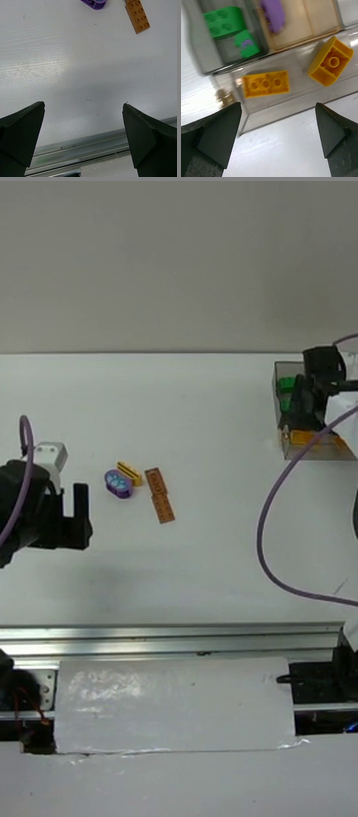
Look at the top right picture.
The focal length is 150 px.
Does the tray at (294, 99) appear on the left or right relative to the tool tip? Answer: Right.
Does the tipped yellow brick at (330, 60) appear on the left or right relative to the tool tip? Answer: Right.
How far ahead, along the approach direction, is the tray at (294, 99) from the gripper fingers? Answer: About 5.6 cm.
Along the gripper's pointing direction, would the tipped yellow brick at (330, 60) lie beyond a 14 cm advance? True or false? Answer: False.
